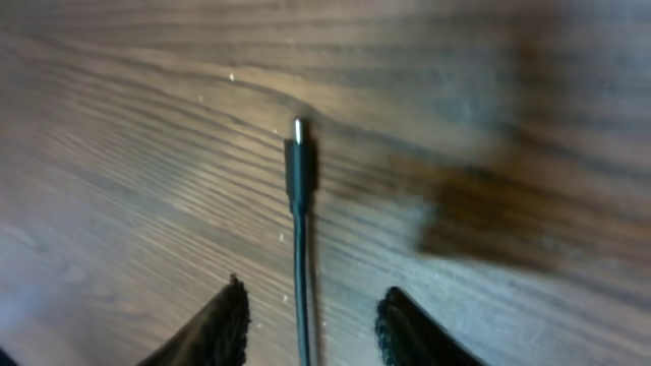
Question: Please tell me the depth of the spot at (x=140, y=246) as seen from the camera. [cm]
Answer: 19.3 centimetres

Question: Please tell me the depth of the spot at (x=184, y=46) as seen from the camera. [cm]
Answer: 12.9 centimetres

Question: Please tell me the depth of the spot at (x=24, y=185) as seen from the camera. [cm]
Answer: 24.8 centimetres

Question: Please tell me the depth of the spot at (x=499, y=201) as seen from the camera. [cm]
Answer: 9.2 centimetres

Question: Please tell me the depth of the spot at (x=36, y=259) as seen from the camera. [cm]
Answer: 28.9 centimetres

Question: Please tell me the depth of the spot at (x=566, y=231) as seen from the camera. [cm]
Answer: 8.6 centimetres

